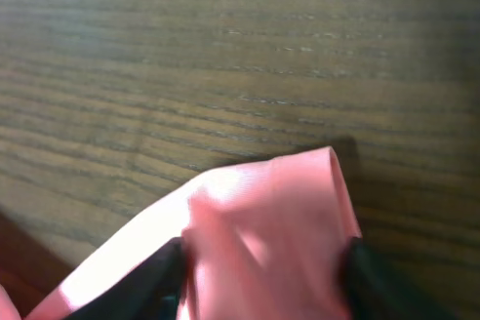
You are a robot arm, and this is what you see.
fingers to the pink fabric at (260, 215) how far
Use m.
=> 0.014
